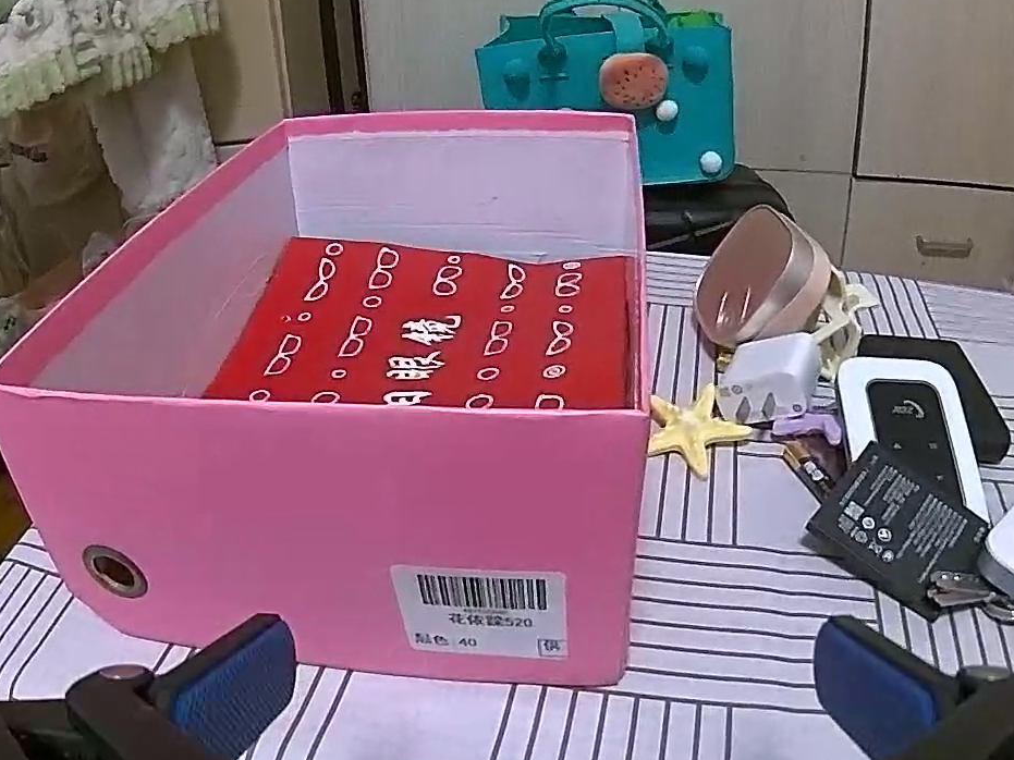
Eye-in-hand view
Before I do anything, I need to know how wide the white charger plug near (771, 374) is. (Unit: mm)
49 mm
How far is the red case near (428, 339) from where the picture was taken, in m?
0.412 m
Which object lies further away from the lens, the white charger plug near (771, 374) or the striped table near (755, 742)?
the white charger plug
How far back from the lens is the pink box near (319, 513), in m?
0.223 m
